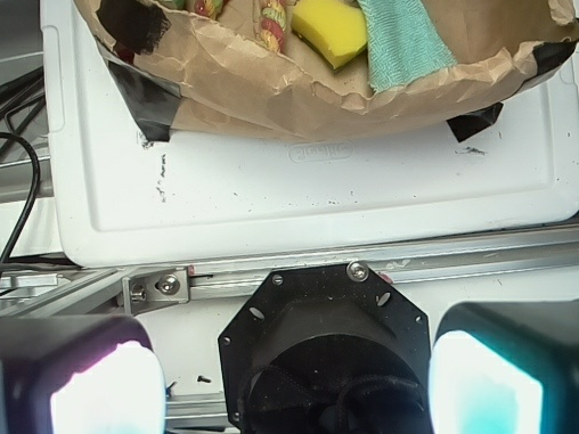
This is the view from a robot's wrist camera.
> Identify whichever of the white lid @ 314,190 and the paper bag @ 279,82 lies farther from the camera. Tell me briefly.
The white lid is more distant.
> Depth estimate for the metal rail @ 484,253, please. Tell me briefly.
Close to 29.7 cm.
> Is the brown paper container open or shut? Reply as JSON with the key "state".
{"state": "open"}
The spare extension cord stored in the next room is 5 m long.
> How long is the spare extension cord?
5 m long
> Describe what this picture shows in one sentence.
An open brown paper bag holding a yellow sponge-like block, a teal cloth and some colourful rope sits on a white plastic lid, with metal rails and a black gripper with two glowing fingertips below it.
> how far between the metal rail @ 484,253 and the white lid @ 314,190
Tell me briefly.
14.5 cm
> distance camera the spot at pixel 347,130
Tell me briefly.
The depth is 18.2 cm.
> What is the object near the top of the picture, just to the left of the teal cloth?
It is a yellow block that looks like a sponge.
